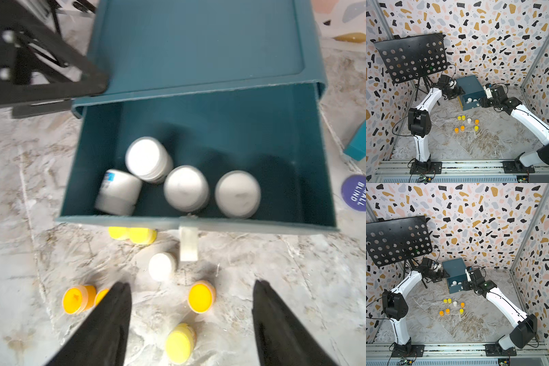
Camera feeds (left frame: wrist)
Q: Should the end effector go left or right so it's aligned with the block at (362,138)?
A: right
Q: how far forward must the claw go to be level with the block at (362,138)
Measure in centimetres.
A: 24.1 centimetres
